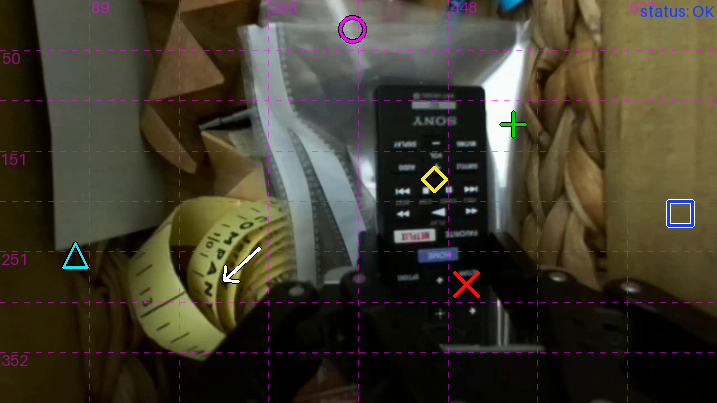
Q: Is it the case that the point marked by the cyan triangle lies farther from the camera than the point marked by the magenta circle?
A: no
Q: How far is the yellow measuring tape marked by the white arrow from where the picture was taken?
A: roughly 13 centimetres
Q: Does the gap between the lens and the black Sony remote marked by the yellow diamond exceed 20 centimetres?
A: no
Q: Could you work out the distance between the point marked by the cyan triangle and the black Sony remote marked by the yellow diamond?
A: roughly 11 centimetres
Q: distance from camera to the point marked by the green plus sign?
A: roughly 17 centimetres
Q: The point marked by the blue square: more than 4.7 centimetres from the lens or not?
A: yes
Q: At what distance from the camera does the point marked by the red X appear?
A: roughly 15 centimetres
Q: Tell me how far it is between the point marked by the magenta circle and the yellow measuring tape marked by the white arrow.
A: roughly 10 centimetres
